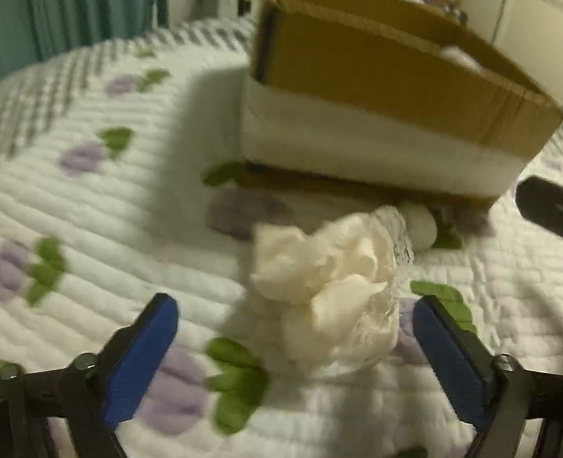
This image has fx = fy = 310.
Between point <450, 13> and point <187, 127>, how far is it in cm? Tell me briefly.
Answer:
Somewhere around 238.7 cm.
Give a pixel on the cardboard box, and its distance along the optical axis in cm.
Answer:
<391, 97>, 13.1 cm
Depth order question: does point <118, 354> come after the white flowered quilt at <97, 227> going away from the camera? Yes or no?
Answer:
no
